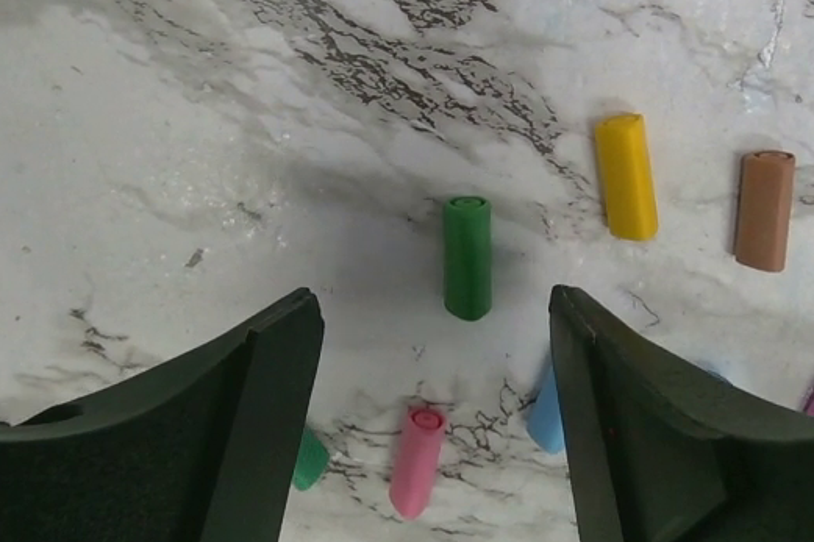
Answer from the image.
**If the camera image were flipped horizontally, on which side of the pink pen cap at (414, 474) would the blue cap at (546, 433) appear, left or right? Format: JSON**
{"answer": "left"}

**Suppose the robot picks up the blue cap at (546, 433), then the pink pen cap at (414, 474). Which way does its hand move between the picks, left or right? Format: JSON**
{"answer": "left"}

